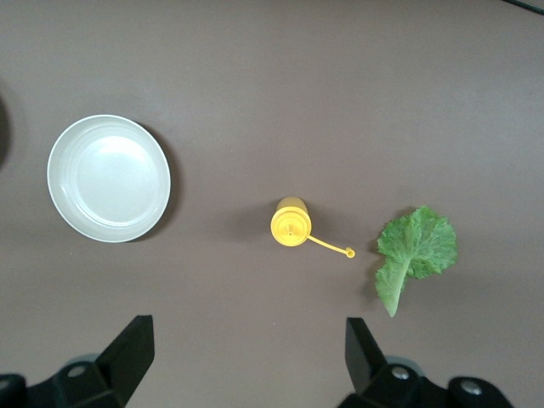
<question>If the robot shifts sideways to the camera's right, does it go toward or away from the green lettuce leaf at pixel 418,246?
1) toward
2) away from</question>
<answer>1</answer>
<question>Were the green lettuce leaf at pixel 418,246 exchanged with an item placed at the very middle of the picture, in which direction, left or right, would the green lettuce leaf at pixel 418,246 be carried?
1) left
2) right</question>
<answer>1</answer>
